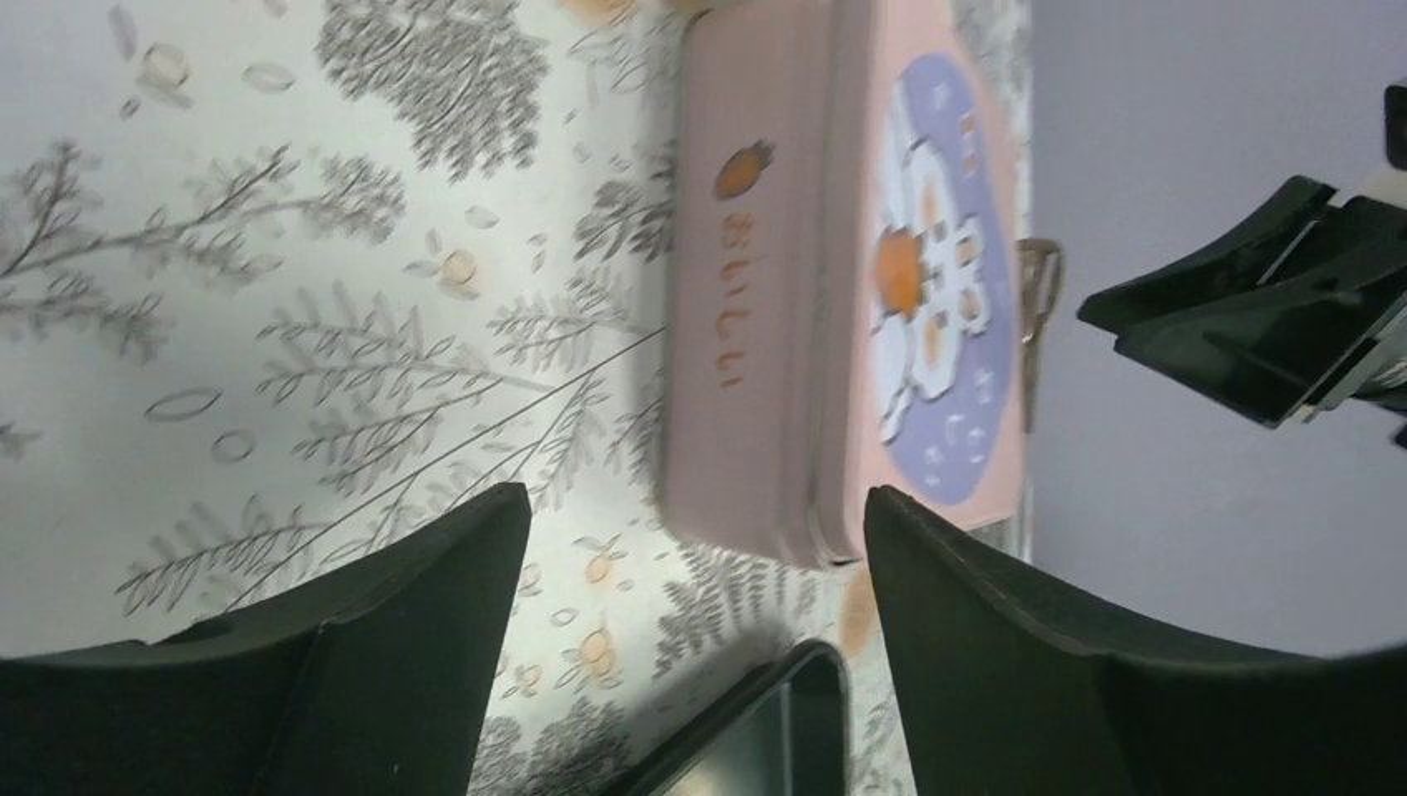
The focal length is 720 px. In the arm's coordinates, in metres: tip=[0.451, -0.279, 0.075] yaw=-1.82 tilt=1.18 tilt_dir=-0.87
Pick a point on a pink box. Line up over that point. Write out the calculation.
Pink box: pixel (847, 324)
Spot straight below the gripper: (505, 474)
Gap right in the image ≈ 0.058 m
Gap up in the image ≈ 0.040 m
Image right, in the arm's axes = (cos(yaw), sin(yaw)) = (cos(-1.82), sin(-1.82)) = (-0.247, -0.969)
Image up, in the arm's axes = (-sin(yaw), cos(yaw)) = (0.969, -0.247)
Move = gap right * image right + gap up * image up = 0.058 * (-0.247, -0.969) + 0.040 * (0.969, -0.247) = (0.024, -0.066) m
Target = tip + move = (0.451, -0.279) + (0.024, -0.066) = (0.475, -0.345) m
Distance to move = sqrt(0.024^2 + (-0.066)^2) = 0.070 m
Lined up before the move (within 0.02 m)? 0.070 >= 0.02, so no
